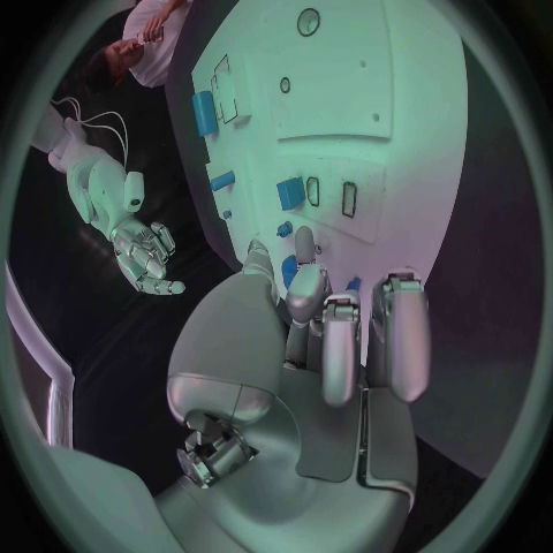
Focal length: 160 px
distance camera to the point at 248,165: 18.7 cm
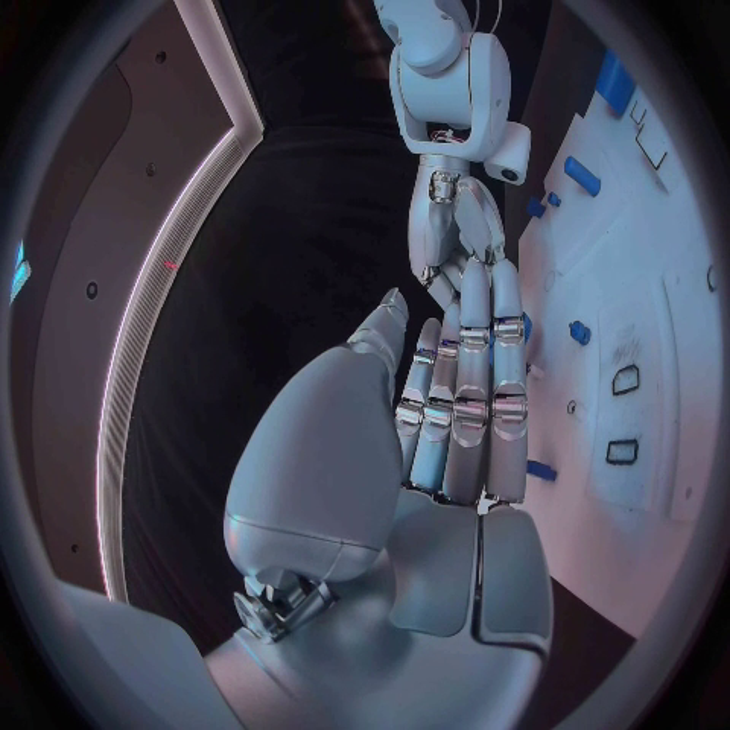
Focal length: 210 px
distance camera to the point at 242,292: 74.1 cm
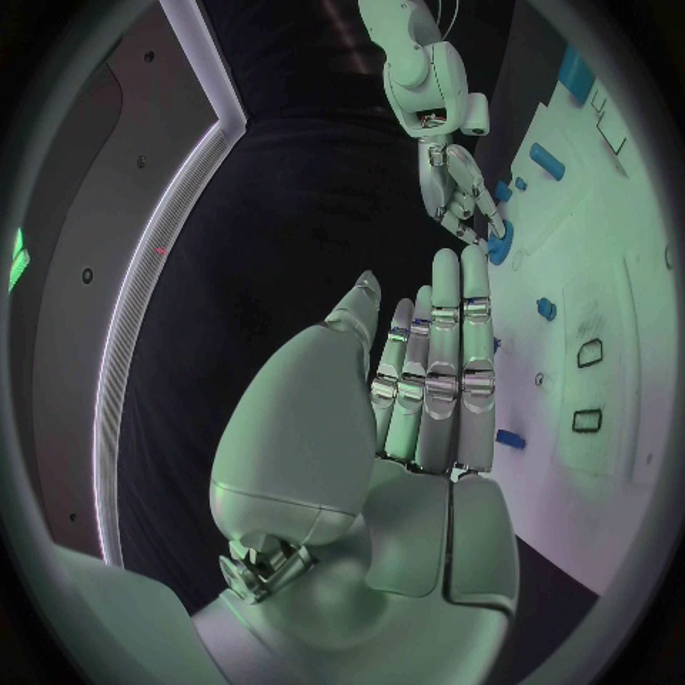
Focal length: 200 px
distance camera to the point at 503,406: 17.3 cm
